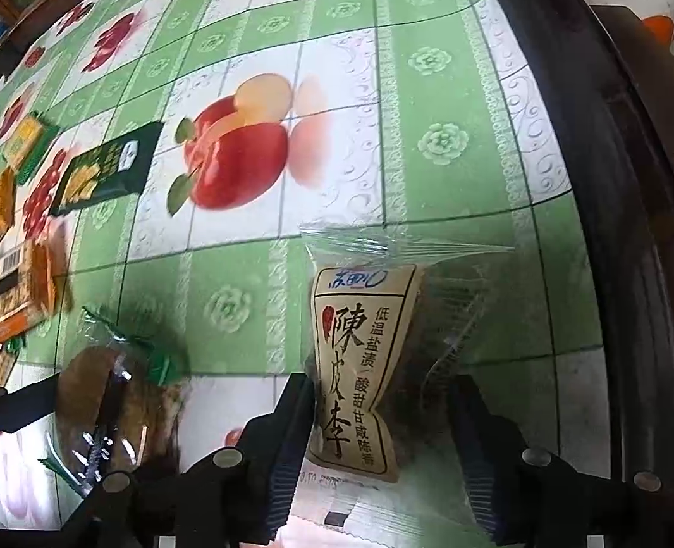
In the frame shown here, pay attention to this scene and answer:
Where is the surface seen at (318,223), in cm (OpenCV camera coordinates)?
(-0.8, -2.1, 16.4)

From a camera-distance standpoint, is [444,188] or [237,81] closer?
[444,188]

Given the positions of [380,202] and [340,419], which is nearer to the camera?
[340,419]

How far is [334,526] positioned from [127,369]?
10.2 centimetres

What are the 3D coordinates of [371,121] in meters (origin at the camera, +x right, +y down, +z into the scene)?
(0.015, -0.072, 0.175)

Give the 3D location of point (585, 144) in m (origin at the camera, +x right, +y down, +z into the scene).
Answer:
(0.098, -0.053, 0.127)

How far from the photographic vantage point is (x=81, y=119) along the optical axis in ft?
0.848

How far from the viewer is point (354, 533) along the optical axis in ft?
0.396

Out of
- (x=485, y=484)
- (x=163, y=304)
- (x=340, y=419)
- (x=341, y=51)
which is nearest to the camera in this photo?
(x=485, y=484)

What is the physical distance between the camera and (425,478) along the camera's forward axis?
11.7 centimetres

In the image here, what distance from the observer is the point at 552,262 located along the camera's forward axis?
0.126 meters

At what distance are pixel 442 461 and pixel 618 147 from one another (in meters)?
0.151

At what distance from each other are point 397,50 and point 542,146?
102 millimetres

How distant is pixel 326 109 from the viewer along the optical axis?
0.604ft

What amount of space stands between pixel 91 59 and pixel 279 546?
44.4 cm

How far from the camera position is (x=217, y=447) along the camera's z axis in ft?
0.478

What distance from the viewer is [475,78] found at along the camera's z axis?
0.538ft

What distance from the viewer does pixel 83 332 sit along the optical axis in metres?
0.185

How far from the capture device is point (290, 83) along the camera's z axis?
0.648 feet

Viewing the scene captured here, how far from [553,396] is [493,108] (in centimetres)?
12.5

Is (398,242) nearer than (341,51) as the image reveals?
Yes

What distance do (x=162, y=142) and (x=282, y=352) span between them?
15.2 cm

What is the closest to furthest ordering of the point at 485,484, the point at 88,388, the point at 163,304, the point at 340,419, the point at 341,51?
the point at 485,484
the point at 340,419
the point at 88,388
the point at 163,304
the point at 341,51
